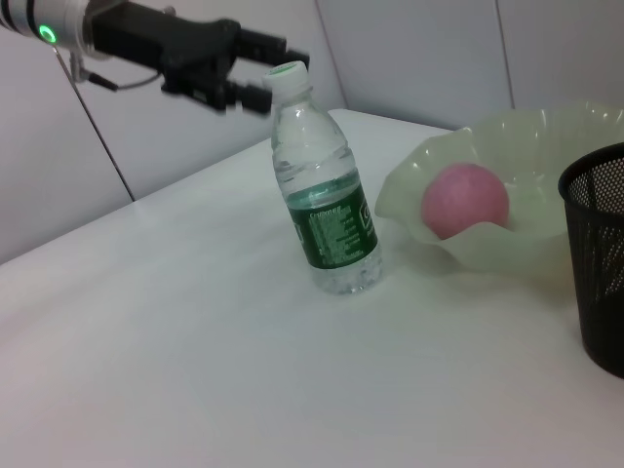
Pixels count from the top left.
How far is the bottle @ x=327, y=205 from where the picture was taken?
42.6 cm
How distant is the surface at x=436, y=421 from the pen holder @ x=600, y=264?
12.0 cm
Need depth of the pen holder @ x=600, y=264 from the camera.
28.9 cm
how far the plate @ x=546, y=146 from the surface at x=441, y=415
29.1 cm
Work out whether the plate @ x=546, y=146 or the surface at x=441, y=415 is the more distant one.
the plate @ x=546, y=146
Let me know the depth of the surface at x=521, y=451.
29.5 cm
Relative to the surface at x=533, y=253, how far back does the surface at x=243, y=68 sit?
52.8 cm
